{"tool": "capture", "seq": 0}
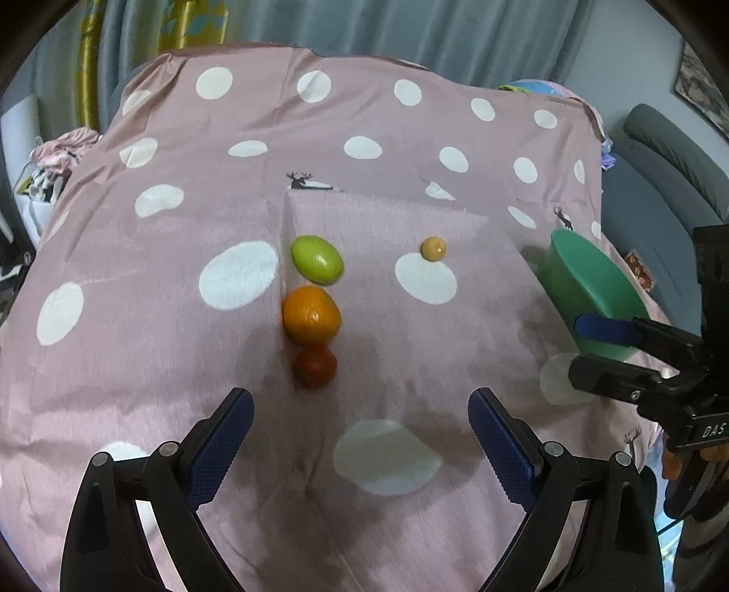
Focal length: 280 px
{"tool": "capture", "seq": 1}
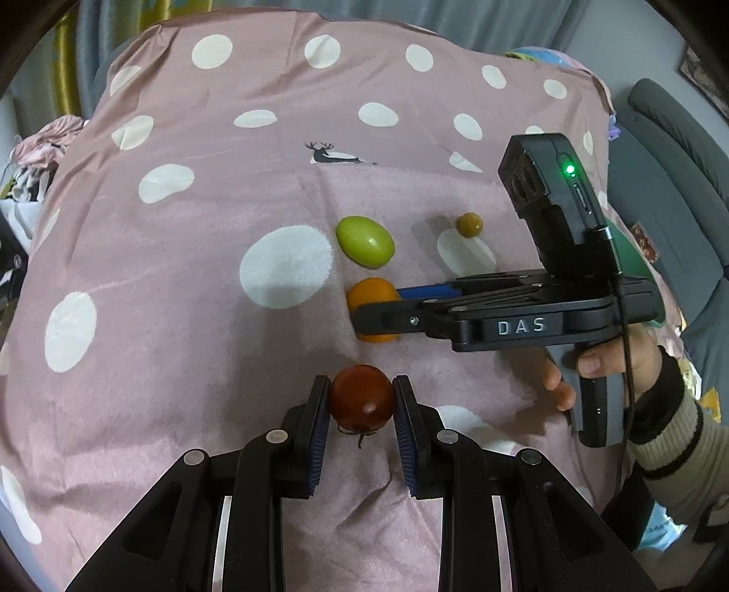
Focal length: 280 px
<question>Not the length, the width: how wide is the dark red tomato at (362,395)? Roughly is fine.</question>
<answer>3 cm</answer>
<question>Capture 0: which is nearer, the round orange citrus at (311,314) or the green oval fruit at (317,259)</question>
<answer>The round orange citrus</answer>
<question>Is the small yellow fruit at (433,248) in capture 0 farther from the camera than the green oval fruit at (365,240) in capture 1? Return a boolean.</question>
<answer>True</answer>
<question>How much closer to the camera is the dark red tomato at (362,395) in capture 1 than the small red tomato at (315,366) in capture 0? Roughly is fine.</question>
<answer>7 cm</answer>
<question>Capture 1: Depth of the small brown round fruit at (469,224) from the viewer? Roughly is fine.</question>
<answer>27 cm</answer>
